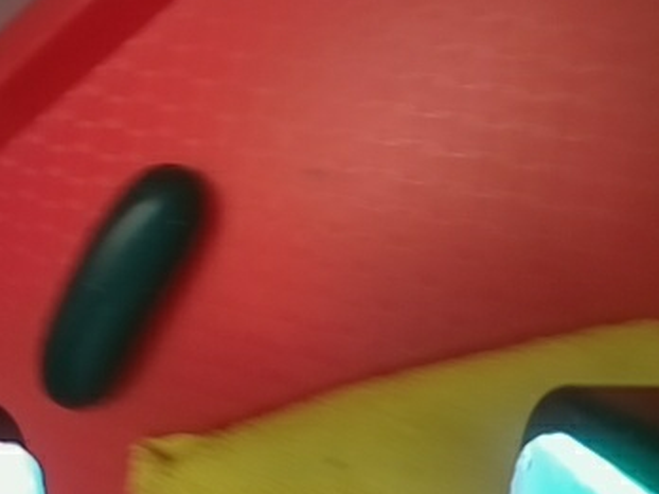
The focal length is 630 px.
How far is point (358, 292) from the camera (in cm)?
17.0
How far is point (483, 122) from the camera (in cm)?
16.0
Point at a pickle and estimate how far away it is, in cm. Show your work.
Pixel: (124, 281)
Edge pixels: (56, 402), (186, 169)
Size in the image = √((186 − 56)² + (402 − 169)²) = 267 px
True size ≈ 8.0 cm
Distance from the camera = focal length × true size / size in the image = 630 × 8.0 / 267 = 18.9 cm
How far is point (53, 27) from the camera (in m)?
0.186
